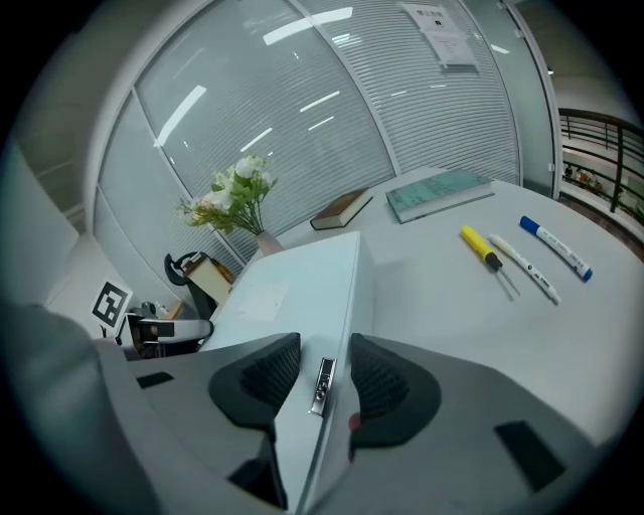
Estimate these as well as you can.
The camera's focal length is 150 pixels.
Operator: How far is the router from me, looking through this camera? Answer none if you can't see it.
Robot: none
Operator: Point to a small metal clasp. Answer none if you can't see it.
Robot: [323, 384]
